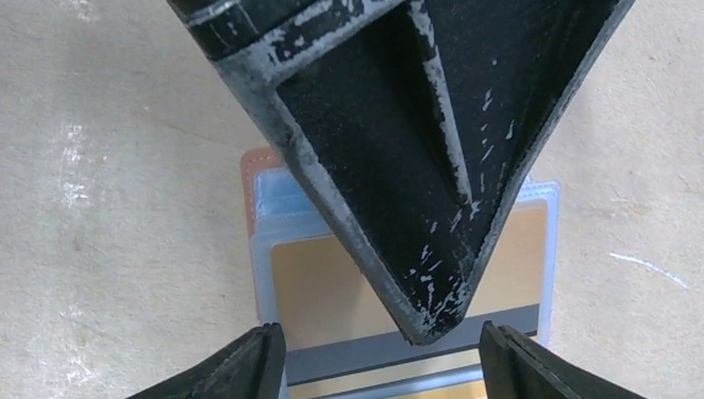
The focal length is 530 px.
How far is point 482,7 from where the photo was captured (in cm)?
7.7

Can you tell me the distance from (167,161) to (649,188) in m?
0.19

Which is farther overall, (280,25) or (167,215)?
(167,215)

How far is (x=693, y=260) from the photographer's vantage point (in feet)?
0.67

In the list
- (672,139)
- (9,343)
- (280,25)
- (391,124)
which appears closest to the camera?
(280,25)

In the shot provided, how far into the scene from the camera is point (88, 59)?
7.53 inches

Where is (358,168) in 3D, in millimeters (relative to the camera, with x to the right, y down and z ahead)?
(1, -5, 83)

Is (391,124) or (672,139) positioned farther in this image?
(672,139)

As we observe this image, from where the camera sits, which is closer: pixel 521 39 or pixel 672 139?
pixel 521 39

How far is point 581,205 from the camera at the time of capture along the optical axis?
0.20 meters

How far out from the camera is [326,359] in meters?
0.17

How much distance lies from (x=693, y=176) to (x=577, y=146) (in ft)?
0.18

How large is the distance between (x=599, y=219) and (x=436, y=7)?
16.1cm

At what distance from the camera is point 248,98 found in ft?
0.21

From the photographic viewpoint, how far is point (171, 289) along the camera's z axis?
0.18 metres

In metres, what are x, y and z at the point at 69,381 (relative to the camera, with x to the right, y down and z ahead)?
(-0.090, 0.058, 0.173)

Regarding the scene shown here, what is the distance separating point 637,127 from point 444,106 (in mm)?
167

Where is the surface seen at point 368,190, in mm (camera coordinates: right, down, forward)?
(3, -1, 87)

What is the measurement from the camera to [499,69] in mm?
86

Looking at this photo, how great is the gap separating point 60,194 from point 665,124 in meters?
0.23

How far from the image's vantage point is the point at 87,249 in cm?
18.0

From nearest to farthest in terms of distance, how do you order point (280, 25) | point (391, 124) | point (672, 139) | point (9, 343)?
point (280, 25)
point (391, 124)
point (9, 343)
point (672, 139)

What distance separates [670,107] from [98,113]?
0.22 meters
